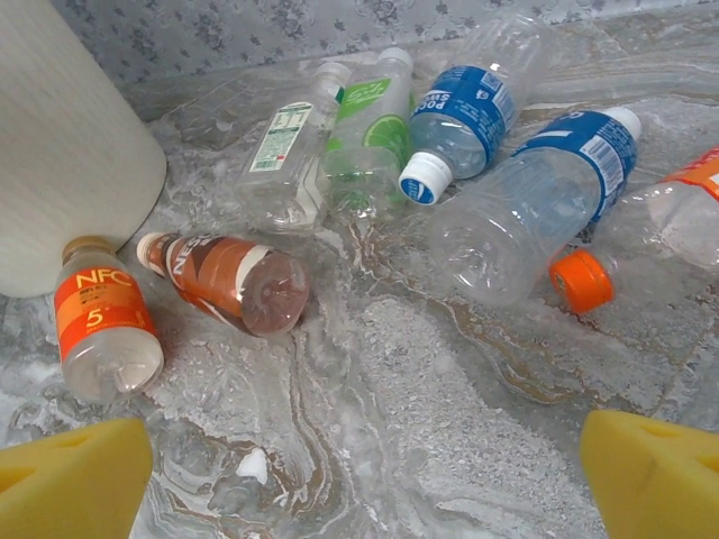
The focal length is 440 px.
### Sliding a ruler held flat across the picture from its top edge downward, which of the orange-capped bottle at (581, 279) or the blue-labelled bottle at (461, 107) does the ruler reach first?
The blue-labelled bottle.

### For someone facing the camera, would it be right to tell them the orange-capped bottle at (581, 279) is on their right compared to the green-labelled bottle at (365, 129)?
No.

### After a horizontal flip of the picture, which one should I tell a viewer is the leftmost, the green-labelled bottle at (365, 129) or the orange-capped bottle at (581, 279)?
The orange-capped bottle.

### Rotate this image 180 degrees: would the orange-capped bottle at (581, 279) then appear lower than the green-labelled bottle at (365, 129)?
No.

